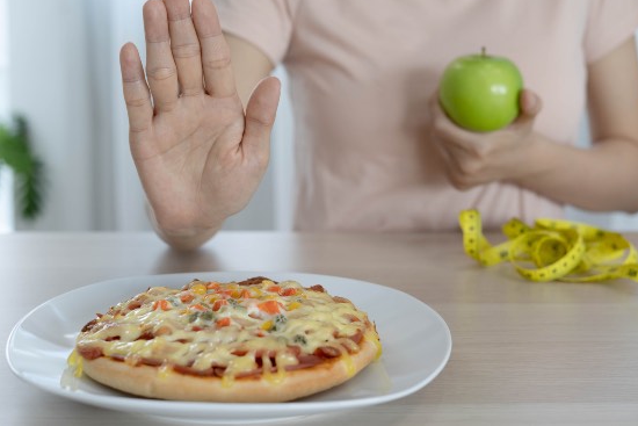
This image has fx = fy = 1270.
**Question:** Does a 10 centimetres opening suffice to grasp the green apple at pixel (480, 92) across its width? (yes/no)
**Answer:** yes

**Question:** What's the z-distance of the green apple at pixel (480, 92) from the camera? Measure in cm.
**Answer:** I'd estimate 120.5 centimetres.

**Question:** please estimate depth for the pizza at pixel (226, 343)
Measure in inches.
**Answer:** It's roughly 29.4 inches from the lens.

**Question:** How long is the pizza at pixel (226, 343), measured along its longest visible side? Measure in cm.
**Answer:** 17.9 centimetres or so.

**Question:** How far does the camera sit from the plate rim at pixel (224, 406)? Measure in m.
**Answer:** 0.678 metres, roughly.

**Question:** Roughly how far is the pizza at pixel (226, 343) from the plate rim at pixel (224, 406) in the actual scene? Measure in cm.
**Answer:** That's roughly 7.4 centimetres.

